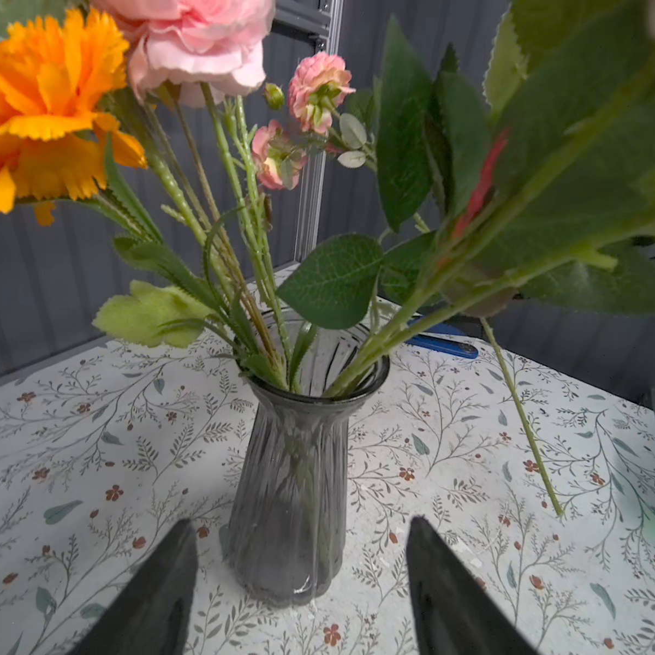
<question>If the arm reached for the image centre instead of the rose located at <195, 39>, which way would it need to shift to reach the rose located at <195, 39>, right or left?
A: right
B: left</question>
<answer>B</answer>
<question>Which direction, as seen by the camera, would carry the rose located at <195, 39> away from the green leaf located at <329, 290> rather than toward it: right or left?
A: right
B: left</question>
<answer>B</answer>
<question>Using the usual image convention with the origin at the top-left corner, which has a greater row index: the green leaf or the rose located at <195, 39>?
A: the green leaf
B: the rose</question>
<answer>A</answer>
